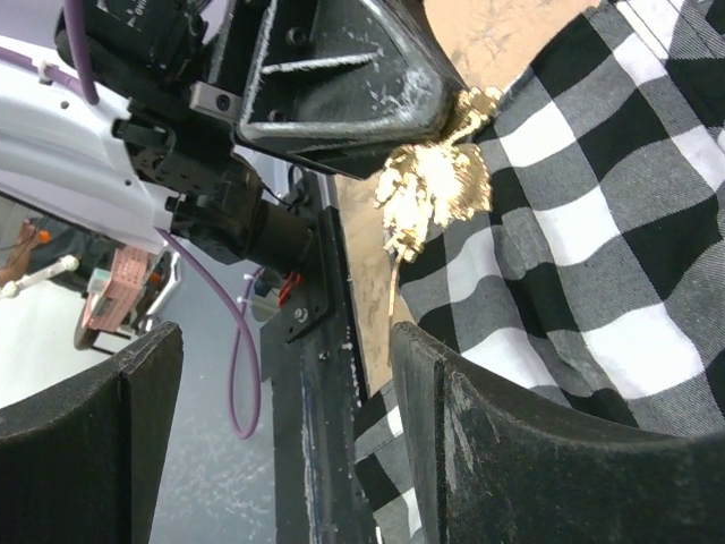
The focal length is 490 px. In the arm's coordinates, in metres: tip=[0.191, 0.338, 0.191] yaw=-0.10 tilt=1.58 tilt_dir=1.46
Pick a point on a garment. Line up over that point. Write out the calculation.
Garment: pixel (590, 289)
Spot straight below the gripper: (601, 451)
Gap right in the image ≈ 0.029 m, ignoring height (the point only appears left of the landing spot because of the viewpoint)
Gap up in the image ≈ 0.076 m
Image right, in the arm's axes = (cos(yaw), sin(yaw)) = (cos(-0.10), sin(-0.10)) = (0.995, -0.100)
Image up, in the arm's axes = (-sin(yaw), cos(yaw)) = (0.100, 0.995)
Move = gap right × image right + gap up × image up = 0.029 × (0.995, -0.100) + 0.076 × (0.100, 0.995) = (0.036, 0.073) m
Goal = tip + move = (0.191, 0.338) + (0.036, 0.073) = (0.227, 0.411) m
Length of the move = √(0.036² + 0.073²) = 0.081 m
Lined up before moving (within 0.02 m)? 0.081 ≥ 0.02, so no
